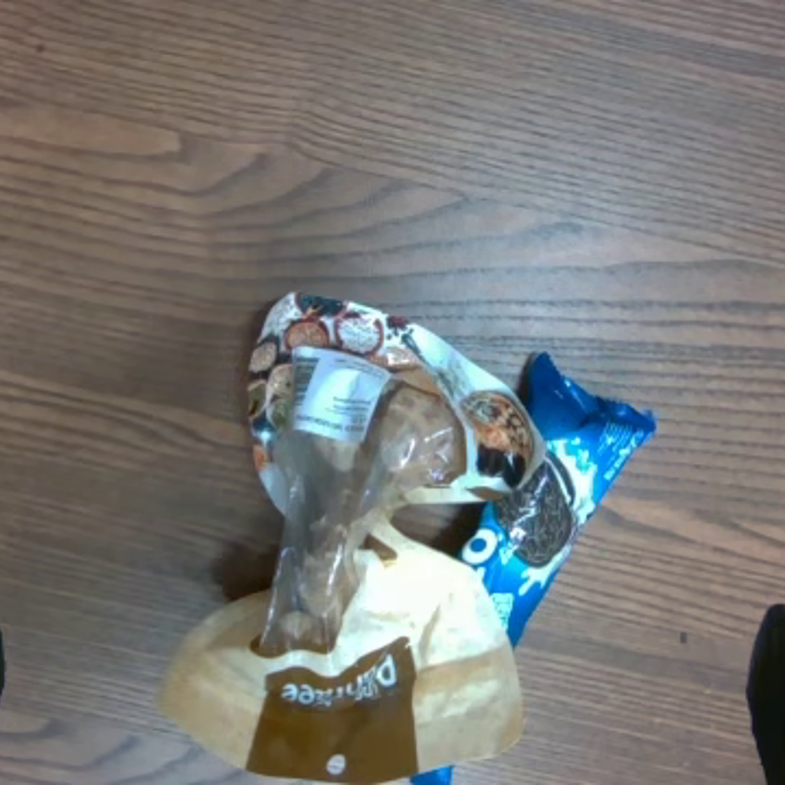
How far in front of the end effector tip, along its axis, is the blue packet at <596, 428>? Roughly 7.5 in.
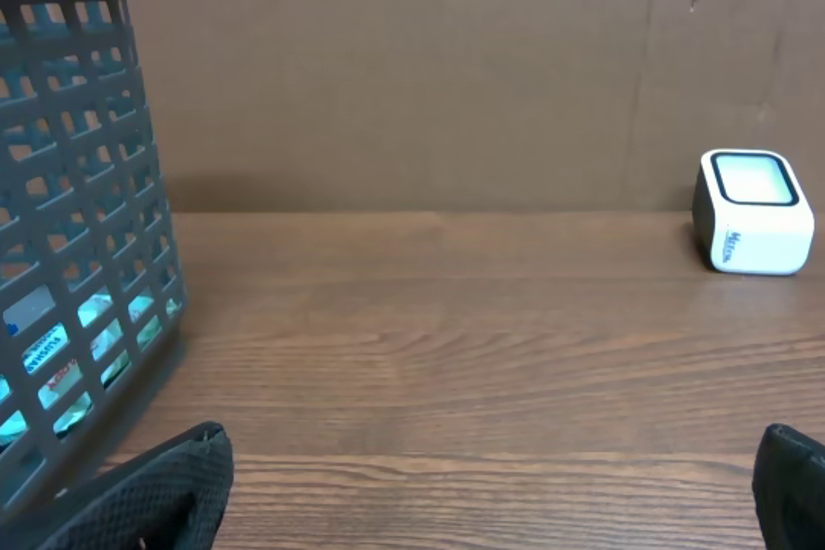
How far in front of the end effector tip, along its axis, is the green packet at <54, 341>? Roughly 5.4 in.
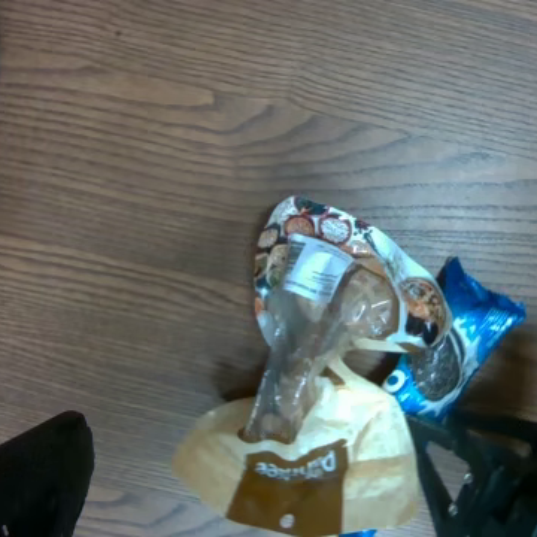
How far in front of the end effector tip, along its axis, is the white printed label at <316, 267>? Roughly 7.4 in.
